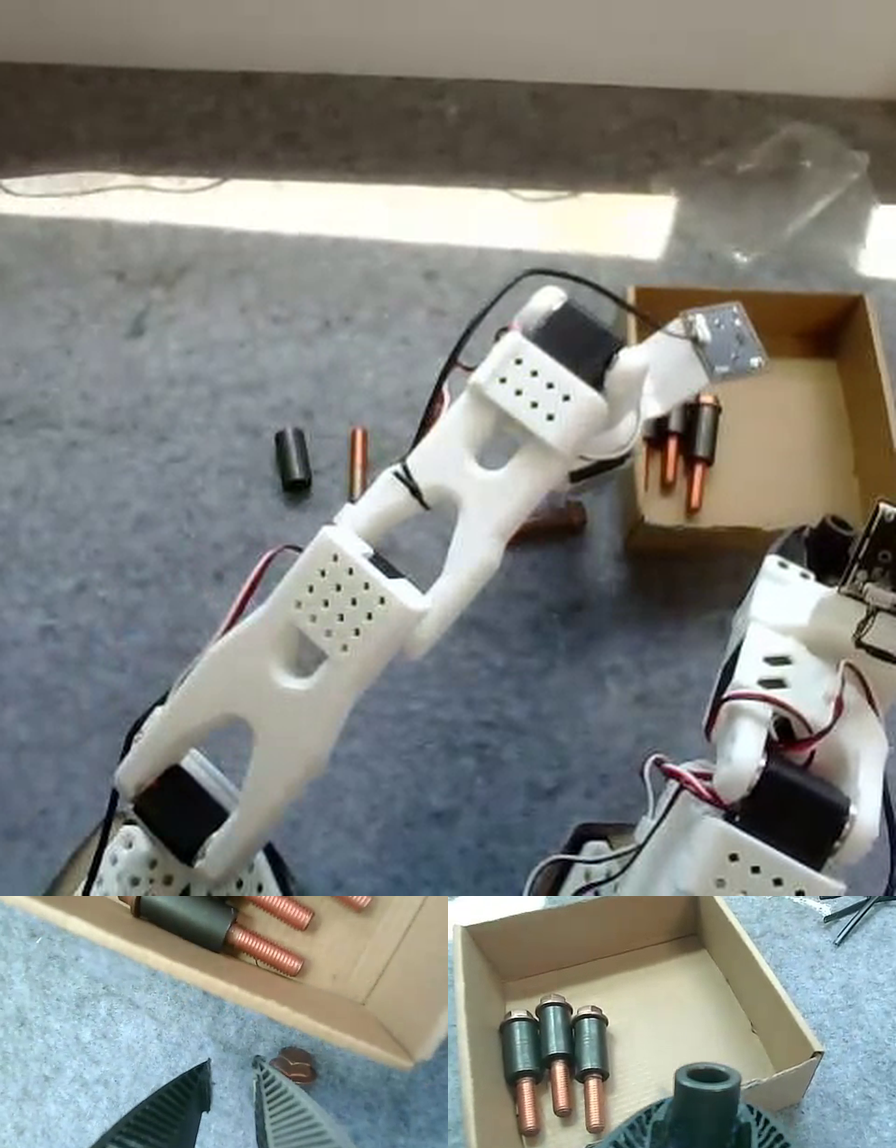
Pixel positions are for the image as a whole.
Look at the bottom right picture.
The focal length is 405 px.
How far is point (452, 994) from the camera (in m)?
0.263
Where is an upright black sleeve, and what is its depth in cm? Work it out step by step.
Location: (705, 1126)
Edge pixels: (667, 1126), (733, 1135)
Apparent size = sqrt((733 - 667)**2 + (1135 - 1126)**2) = 67 px
Real size ~ 1.9 cm
Depth = focal length * real size / apparent size = 405 * 1.9 / 67 = 11.5 cm
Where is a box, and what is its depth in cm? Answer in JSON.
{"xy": [644, 1014], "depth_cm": 25.9}
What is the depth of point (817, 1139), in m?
0.217
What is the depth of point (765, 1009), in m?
0.229
